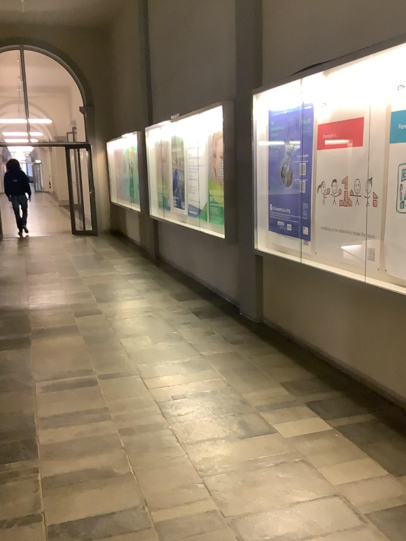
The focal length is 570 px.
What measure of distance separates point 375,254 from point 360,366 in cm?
88

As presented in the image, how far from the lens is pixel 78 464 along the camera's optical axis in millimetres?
2978

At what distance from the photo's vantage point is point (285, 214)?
4768 mm

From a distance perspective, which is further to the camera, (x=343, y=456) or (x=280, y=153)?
(x=280, y=153)

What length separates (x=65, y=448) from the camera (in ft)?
10.3

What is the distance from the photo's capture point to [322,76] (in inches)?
158

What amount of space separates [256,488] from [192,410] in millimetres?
974

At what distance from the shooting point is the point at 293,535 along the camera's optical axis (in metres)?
2.34

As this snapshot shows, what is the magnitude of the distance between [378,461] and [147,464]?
121cm

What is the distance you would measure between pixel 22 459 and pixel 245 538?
136 cm

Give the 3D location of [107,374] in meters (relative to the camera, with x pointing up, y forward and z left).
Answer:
(-0.79, 4.30, 0.73)

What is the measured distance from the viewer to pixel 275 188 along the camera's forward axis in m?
4.82

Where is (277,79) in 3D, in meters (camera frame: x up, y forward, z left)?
(1.61, 4.78, -0.63)

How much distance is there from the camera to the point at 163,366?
4453 millimetres

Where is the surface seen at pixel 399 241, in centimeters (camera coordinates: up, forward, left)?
(18, 343, -120)

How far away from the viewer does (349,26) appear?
381cm

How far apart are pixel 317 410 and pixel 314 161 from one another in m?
1.91

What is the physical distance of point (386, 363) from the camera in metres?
3.72

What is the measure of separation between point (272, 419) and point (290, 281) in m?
1.76
